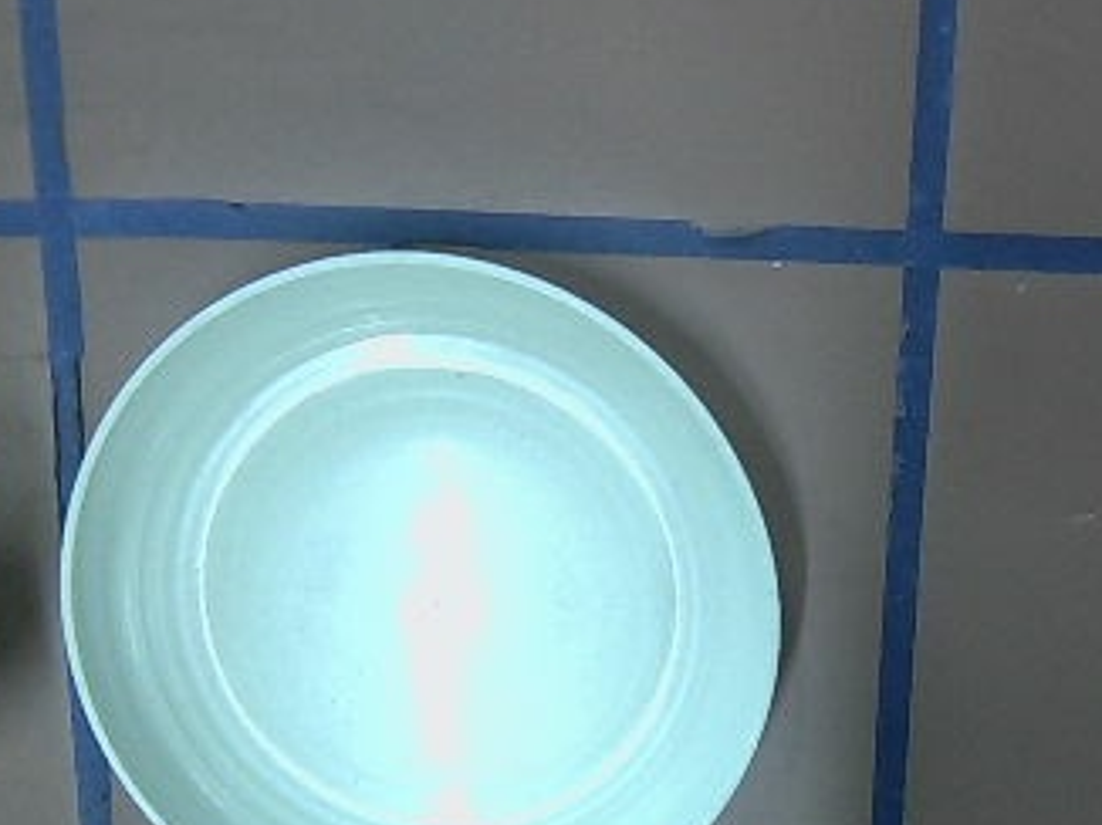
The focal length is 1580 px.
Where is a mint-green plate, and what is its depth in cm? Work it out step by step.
Location: (420, 590)
Edges: (62, 603), (775, 603)
Span in pixels = 775 - 62 = 713 px
True span ~ 19.7 cm
Distance from the camera = focal length * true span / span in pixels = 1580 * 19.7 / 713 = 43.7 cm
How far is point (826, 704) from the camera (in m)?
0.468
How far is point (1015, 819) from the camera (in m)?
0.477
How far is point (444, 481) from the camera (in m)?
0.444
